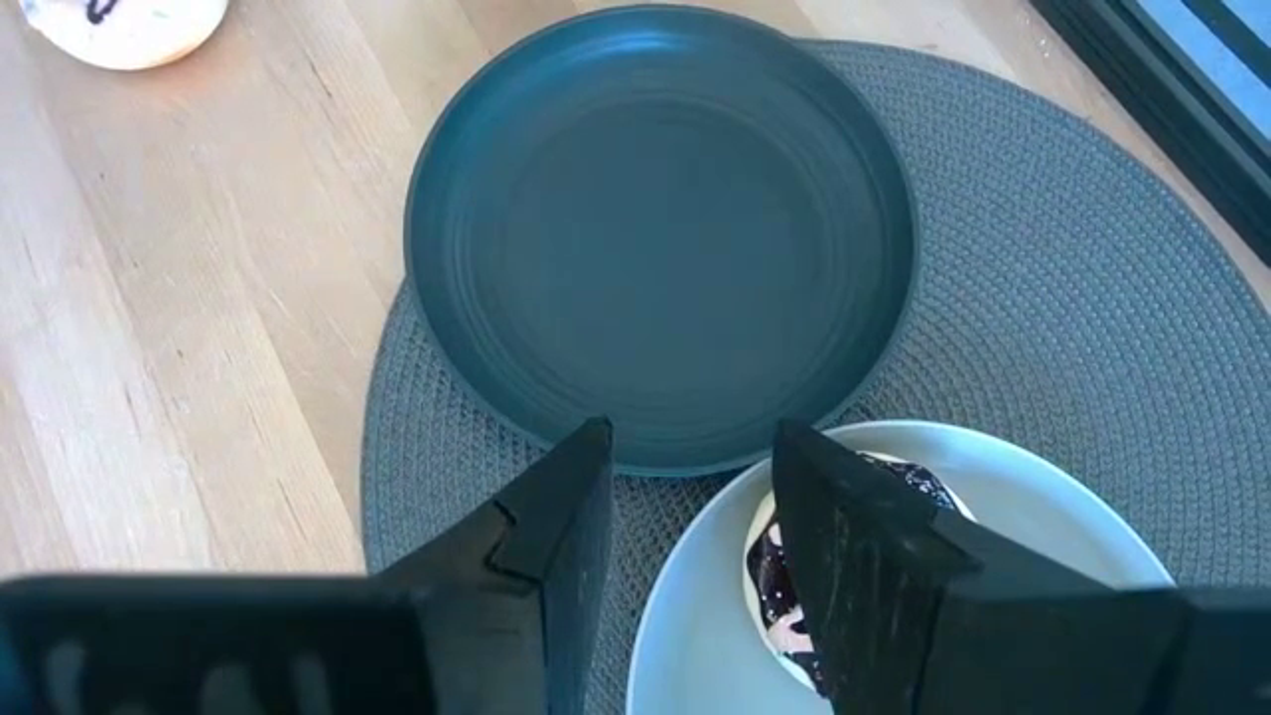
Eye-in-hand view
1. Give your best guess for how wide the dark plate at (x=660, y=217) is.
19.4 cm
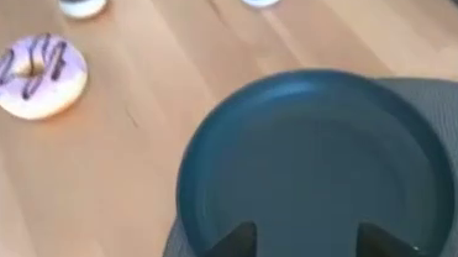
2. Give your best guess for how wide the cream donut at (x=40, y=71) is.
8.0 cm
